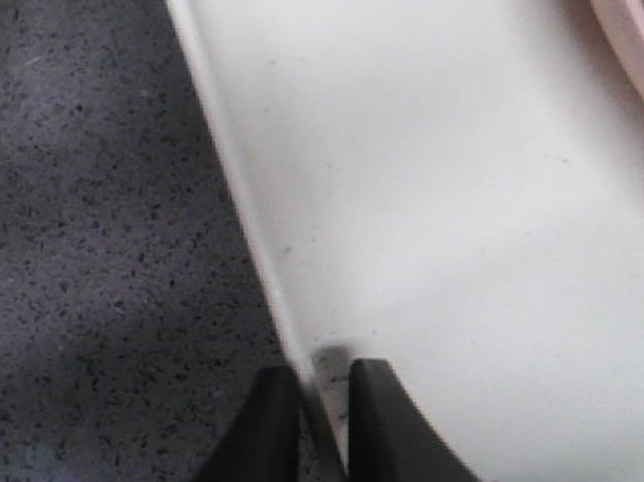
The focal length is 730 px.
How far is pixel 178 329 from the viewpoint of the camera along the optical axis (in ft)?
0.74

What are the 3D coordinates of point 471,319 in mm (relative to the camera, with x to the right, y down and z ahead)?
(30, 16, 148)

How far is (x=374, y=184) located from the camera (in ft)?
0.48

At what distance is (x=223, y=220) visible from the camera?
234mm

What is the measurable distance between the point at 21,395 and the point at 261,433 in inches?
5.86

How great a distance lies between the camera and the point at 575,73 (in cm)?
14.8

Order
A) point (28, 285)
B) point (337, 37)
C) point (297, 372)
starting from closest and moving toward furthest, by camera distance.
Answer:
point (297, 372)
point (337, 37)
point (28, 285)

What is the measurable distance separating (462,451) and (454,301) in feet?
0.10

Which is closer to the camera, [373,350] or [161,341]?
[373,350]

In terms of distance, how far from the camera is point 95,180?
0.740ft

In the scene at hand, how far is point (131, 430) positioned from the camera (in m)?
0.22

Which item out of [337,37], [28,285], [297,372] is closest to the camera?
[297,372]

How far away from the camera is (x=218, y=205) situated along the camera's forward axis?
0.23 meters

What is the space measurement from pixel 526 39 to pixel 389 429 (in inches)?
3.57

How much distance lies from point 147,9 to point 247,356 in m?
0.12

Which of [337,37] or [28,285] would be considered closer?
[337,37]

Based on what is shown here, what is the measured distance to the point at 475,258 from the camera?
0.15m

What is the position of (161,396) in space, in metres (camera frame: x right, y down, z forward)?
(-0.049, 0.047, 0.223)

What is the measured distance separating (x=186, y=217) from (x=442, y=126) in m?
0.11

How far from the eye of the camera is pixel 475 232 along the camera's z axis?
0.15 metres

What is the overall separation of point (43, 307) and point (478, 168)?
0.14 metres

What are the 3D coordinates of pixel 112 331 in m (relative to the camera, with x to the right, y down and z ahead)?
(-0.064, 0.027, 0.222)

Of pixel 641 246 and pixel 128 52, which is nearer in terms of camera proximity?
pixel 641 246
